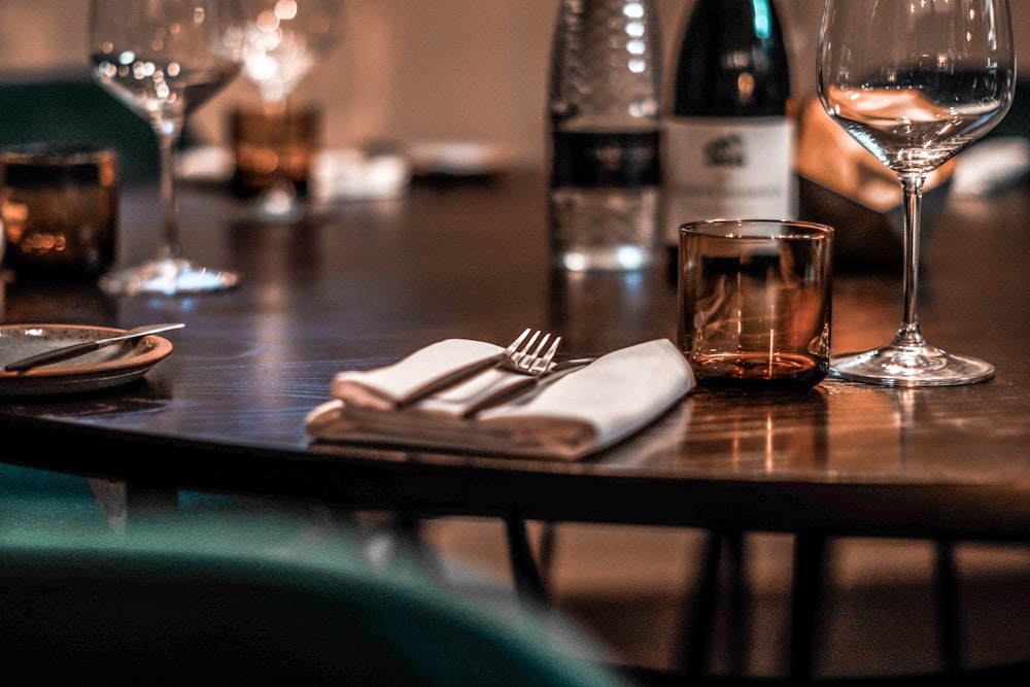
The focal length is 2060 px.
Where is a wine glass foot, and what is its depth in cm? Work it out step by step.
Pixel: (911, 367)
Opposite edges: (830, 365), (993, 369)
Size in pixels = sqrt((993 - 830)^2 + (369 - 365)^2) = 163 px
Physical size ≈ 8.7 cm
Distance from the camera = focal length * physical size / size in pixels = 2060 * 8.7 / 163 = 110.0 cm
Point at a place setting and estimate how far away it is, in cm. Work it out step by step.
Pixel: (506, 399)
Opposite edges: (308, 414), (691, 386)
Size in pixels = sqrt((691 - 308)^2 + (414 - 386)^2) = 384 px
Physical size ≈ 17.8 cm
Distance from the camera = focal length * physical size / size in pixels = 2060 * 17.8 / 384 = 95.5 cm
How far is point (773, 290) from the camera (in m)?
1.04
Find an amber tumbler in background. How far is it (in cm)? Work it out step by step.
Pixel: (756, 302)
Opposite edges: (746, 219), (766, 388)
Size in pixels = sqrt((766 - 746)^2 + (388 - 219)^2) = 170 px
Physical size ≈ 8.7 cm
Distance from the camera = focal length * physical size / size in pixels = 2060 * 8.7 / 170 = 105.4 cm
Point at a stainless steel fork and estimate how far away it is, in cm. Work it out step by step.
Pixel: (500, 361)
Opposite edges: (397, 402), (559, 340)
Size in pixels = sqrt((559 - 397)^2 + (402 - 340)^2) = 173 px
Physical size ≈ 8.9 cm
Distance from the camera = focal length * physical size / size in pixels = 2060 * 8.9 / 173 = 106.0 cm
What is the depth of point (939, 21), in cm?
103.7
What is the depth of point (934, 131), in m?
1.06
